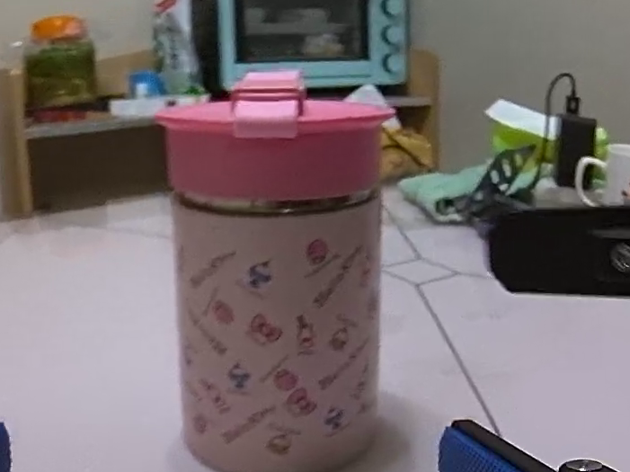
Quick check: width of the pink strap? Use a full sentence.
Side to side, the width of the pink strap is about 23 mm.

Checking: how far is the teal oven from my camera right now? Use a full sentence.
Along the camera's viewing axis, the teal oven is 1373 mm out.

